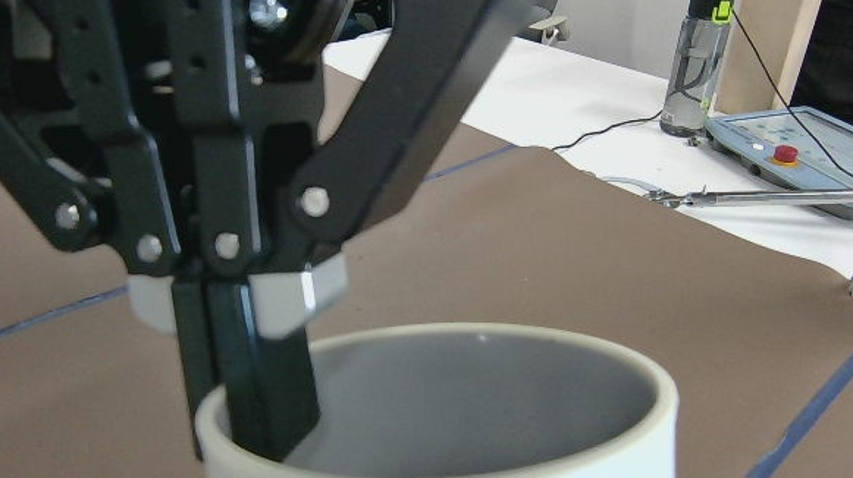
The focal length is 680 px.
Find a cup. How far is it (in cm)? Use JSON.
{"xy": [474, 446], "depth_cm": 15.4}
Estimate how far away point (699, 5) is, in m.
1.012
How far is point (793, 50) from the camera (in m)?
1.112
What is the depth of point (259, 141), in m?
0.113
